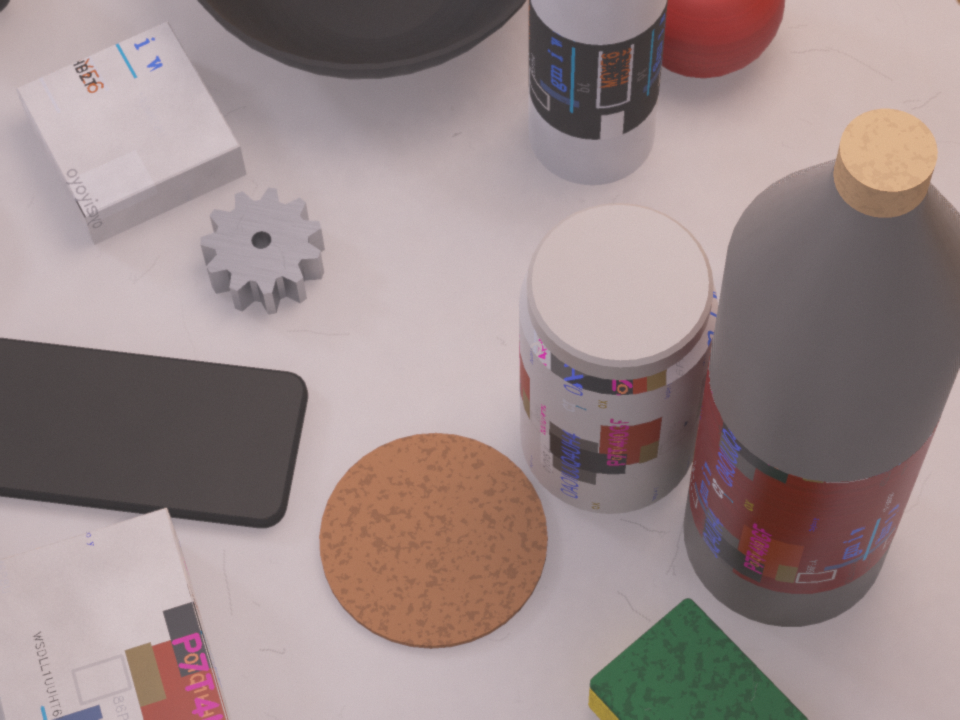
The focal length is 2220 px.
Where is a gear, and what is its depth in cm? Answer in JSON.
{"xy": [263, 251], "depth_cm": 100.6}
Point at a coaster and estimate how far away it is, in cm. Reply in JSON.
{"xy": [433, 540], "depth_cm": 95.9}
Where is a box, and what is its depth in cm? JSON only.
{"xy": [132, 132], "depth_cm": 102.8}
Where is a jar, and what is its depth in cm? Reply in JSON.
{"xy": [614, 356], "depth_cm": 84.0}
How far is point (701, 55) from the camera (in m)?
1.024
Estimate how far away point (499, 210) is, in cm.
103.7
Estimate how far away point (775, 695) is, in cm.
89.7
